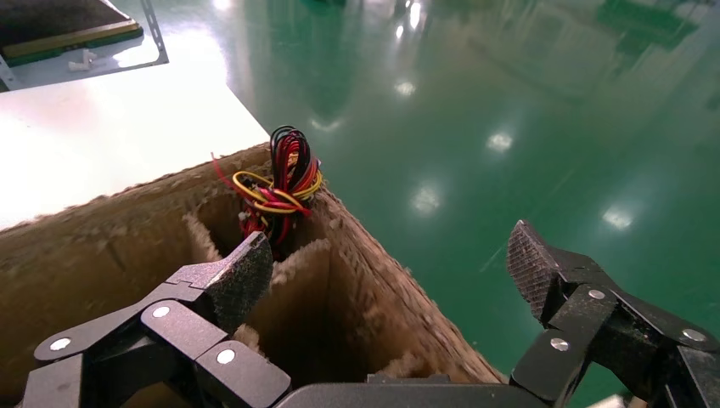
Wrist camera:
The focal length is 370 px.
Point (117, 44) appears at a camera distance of 56 in.
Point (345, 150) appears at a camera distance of 71 in.
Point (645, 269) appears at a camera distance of 59 in.
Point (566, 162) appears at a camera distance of 74 in.
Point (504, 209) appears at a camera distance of 64 in.
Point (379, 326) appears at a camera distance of 11 in.
